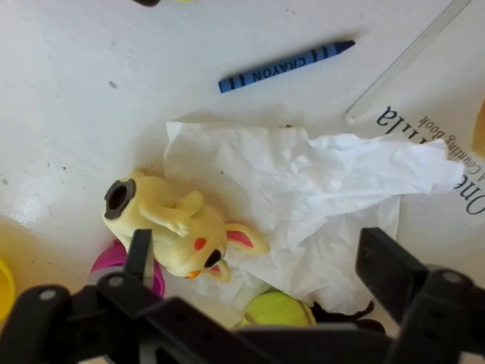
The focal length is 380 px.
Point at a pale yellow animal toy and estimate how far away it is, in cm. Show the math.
Pixel: (193, 233)
Edge pixels: (163, 266), (202, 196)
Span in the image = √((202 − 163)² + (266 − 196)²) = 80 px
Physical span ≈ 5.5 cm
Depth = focal length × physical span ÷ span in the image = 380 × 5.5 ÷ 80 = 26.1 cm
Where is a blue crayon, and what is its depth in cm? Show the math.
Pixel: (319, 54)
Edge pixels: (219, 87), (354, 42)
Span in the image = √((354 − 219)² + (87 − 42)²) = 142 px
Physical span ≈ 8.5 cm
Depth = focal length × physical span ÷ span in the image = 380 × 8.5 ÷ 142 = 22.7 cm
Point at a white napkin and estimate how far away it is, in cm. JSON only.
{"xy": [314, 189], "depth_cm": 28.0}
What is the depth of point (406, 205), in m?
0.31
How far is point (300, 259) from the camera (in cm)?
32.3
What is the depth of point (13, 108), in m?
0.24
